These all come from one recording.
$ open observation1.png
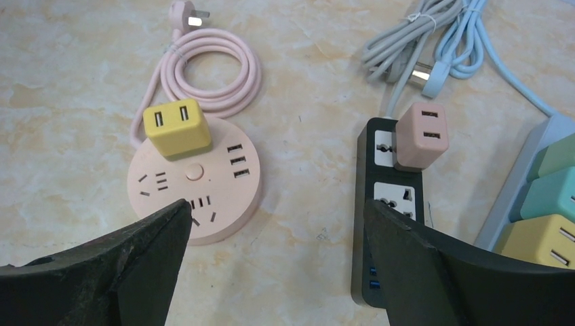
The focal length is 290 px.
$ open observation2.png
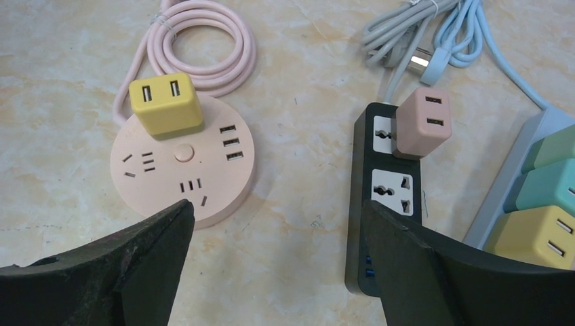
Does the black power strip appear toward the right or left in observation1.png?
right

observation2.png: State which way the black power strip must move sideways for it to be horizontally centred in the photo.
left

